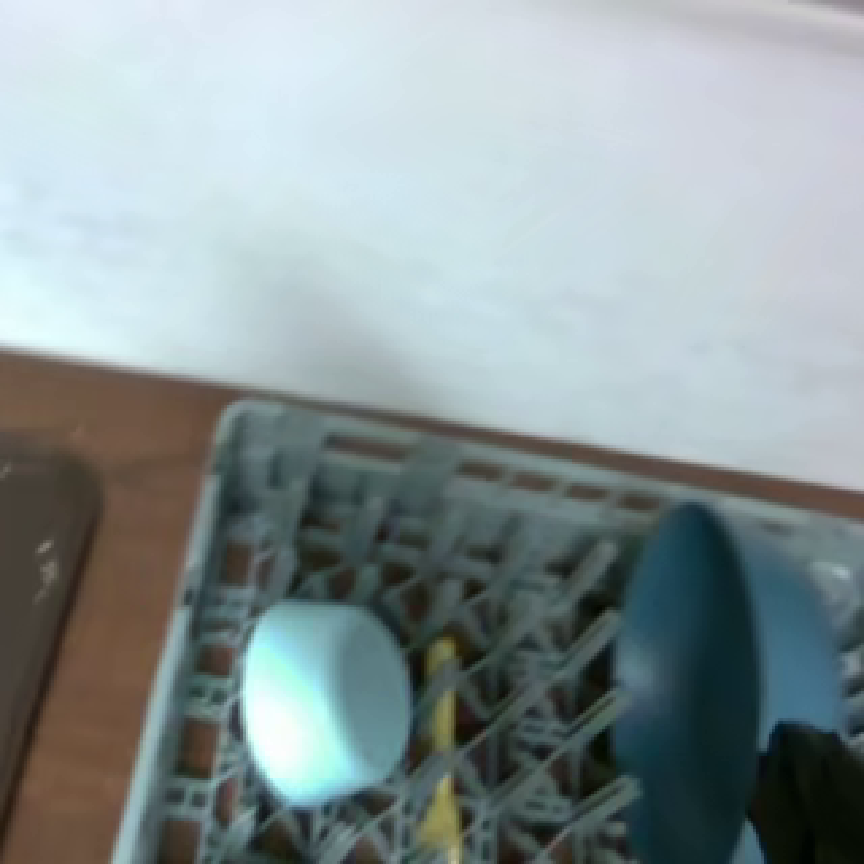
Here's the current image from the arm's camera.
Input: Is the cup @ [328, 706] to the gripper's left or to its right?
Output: Right
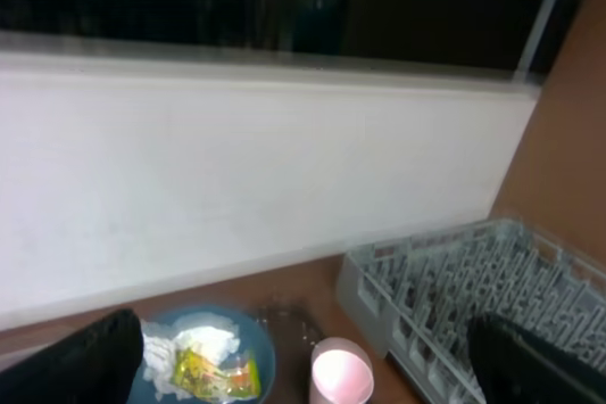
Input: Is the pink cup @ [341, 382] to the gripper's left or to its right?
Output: Right
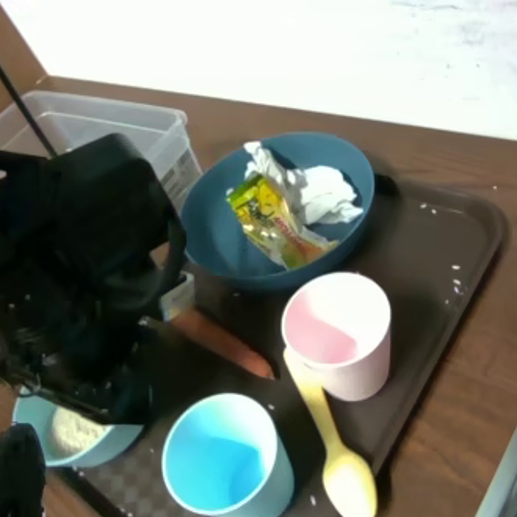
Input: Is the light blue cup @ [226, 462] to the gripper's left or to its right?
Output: Left
